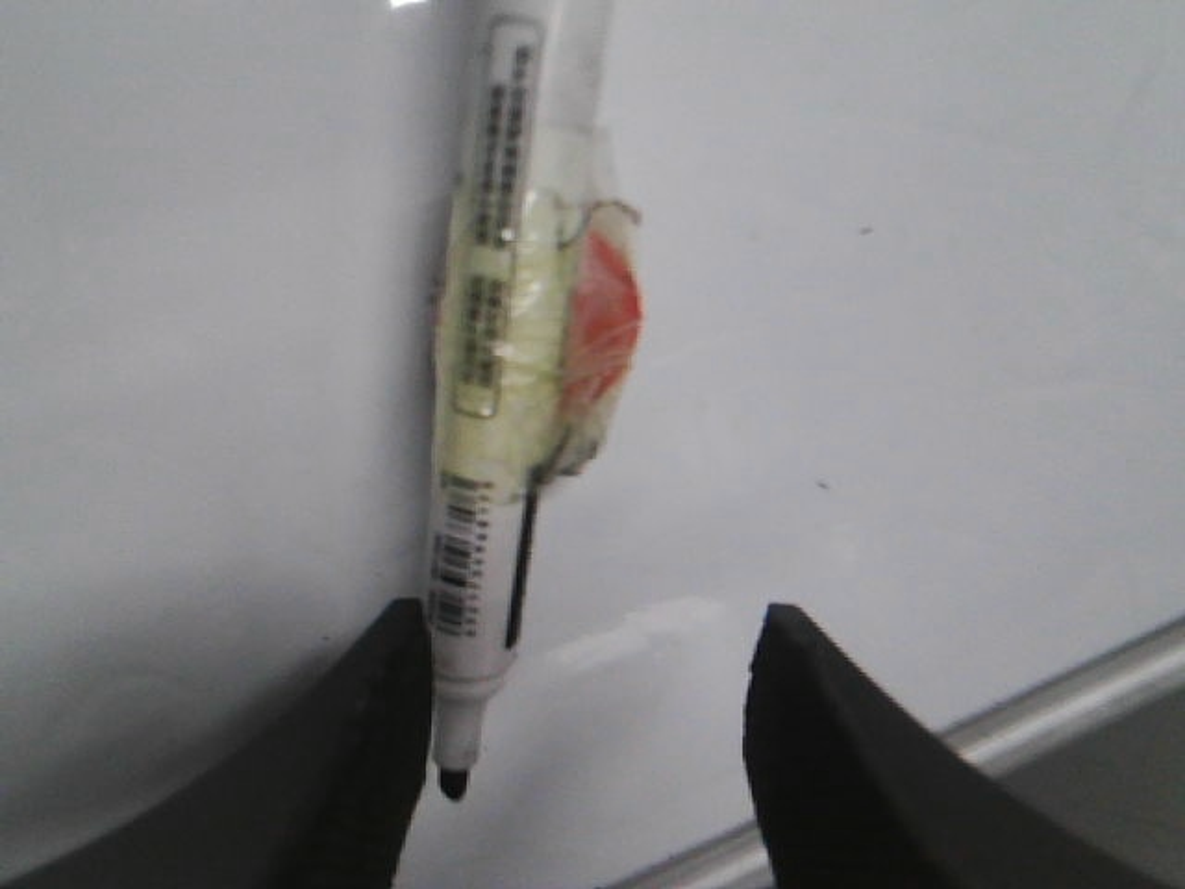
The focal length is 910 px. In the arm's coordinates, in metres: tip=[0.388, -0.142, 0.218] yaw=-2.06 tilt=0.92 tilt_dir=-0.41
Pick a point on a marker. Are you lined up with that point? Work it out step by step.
Marker: at (524, 189)
Going straight down, the gripper lands at: (610, 769)
Gap right in the image ≈ -0.006 m
Gap up in the image ≈ 0.042 m
Image right, in the arm's axes = (cos(yaw), sin(yaw)) = (cos(-2.06), sin(-2.06)) = (-0.470, -0.883)
Image up, in the arm's axes = (-sin(yaw), cos(yaw)) = (0.883, -0.470)
Move = gap right × image right + gap up × image up = -0.006 × (-0.470, -0.883) + 0.042 × (0.883, -0.470) = (0.040, -0.014) m
Target = tip + move = (0.388, -0.142) + (0.040, -0.014) = (0.428, -0.156) m
Length of the move = √(0.040² + (-0.014)²) = 0.042 m
Lined up (within 0.02 m)? 0.042 ≥ 0.02, so no
